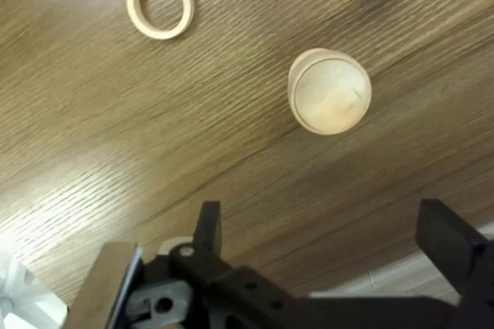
The physical width of the cup comes out to 0.050 meters.
